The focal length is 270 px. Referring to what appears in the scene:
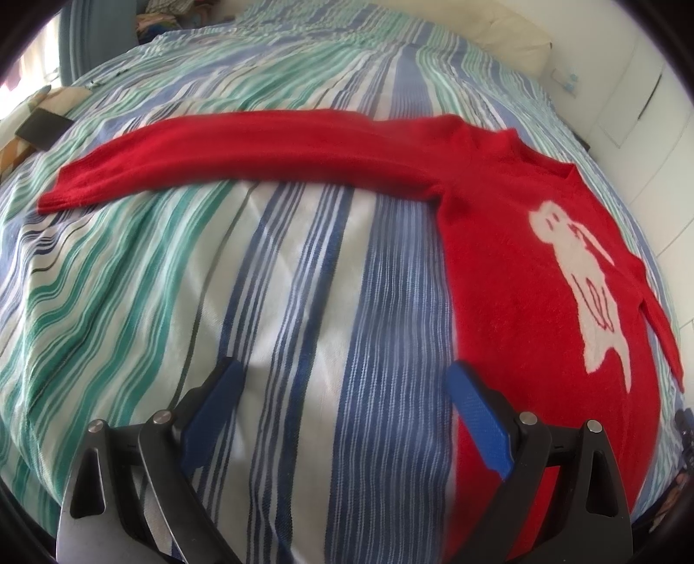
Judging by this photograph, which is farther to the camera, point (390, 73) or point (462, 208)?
point (390, 73)

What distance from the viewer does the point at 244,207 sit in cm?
14.1

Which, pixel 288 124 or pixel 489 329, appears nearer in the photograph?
pixel 489 329

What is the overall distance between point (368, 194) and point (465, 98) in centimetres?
37.5

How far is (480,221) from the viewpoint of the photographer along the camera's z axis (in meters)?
0.167

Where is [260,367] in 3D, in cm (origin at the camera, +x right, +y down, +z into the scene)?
(-3.4, 3.3, 10.7)

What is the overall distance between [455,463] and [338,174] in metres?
0.174

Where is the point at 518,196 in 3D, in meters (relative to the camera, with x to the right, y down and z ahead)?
(0.159, -0.083, 0.194)

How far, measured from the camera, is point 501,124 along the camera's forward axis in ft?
1.013

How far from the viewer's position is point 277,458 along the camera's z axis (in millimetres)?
88

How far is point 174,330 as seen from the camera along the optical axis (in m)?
0.105

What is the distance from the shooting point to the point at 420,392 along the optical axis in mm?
111

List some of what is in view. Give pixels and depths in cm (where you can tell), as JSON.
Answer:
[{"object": "white rabbit motif", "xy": [581, 277]}, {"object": "striped bedspread", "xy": [260, 303], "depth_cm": 12.0}, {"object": "small red sweater", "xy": [512, 277], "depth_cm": 14.4}]

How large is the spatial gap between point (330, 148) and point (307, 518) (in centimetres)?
20.8

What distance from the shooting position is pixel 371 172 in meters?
0.165

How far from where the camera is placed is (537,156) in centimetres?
25.7

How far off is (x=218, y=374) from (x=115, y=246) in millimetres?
104

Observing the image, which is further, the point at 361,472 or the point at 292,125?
the point at 292,125
